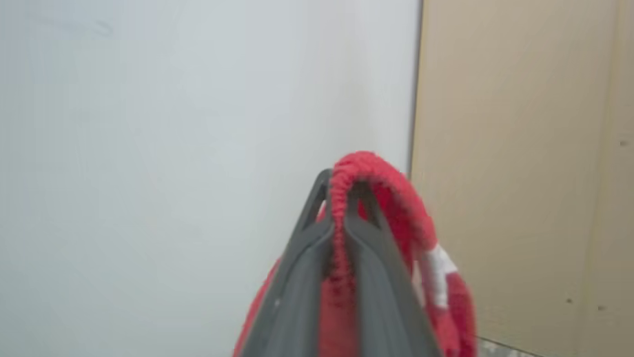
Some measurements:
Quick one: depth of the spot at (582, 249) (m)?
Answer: 0.652 m.
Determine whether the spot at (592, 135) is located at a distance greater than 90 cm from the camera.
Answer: Nope.
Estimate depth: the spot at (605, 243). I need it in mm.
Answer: 627 mm.
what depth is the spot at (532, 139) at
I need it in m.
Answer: 0.677 m.
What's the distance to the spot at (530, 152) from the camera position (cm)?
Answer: 68.2 cm.
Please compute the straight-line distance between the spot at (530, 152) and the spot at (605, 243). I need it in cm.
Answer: 23.0 cm.
